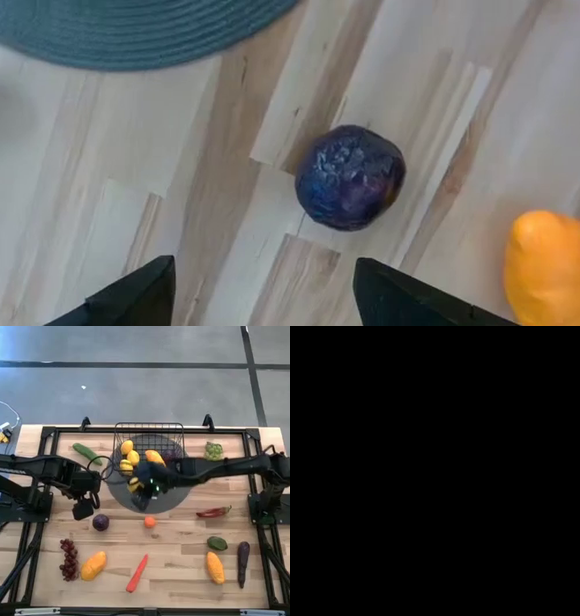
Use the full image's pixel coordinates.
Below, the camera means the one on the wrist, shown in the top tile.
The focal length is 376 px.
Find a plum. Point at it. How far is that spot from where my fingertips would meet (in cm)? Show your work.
Where the fingertips would meet: pixel (272, 275), depth ≈ 11.0 cm
Plum: pixel (350, 177), depth ≈ 20.8 cm
Forward = object depth - fingertip depth = 20.8 - 11.0 = 9.8 cm
Right of the fingertips ≈ 5.2 cm
Down from the fingertips ≈ -3.7 cm
Distance = √(forward² + right² + down²) = √(9.8² + 5.2² + (-3.7)²) = 11.7 cm
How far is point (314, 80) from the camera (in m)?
0.247
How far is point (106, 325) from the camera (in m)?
0.065
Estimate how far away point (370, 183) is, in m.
0.206
